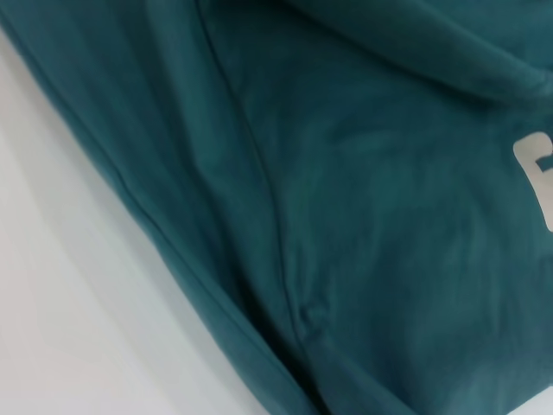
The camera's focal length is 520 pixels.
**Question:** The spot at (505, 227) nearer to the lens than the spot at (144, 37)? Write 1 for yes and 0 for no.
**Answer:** 0

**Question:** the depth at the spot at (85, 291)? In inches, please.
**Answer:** Judging by eye, the spot at (85, 291) is 7.2 in from the camera.

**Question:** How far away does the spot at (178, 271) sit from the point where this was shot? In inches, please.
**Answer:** Judging by eye, the spot at (178, 271) is 7.7 in from the camera.

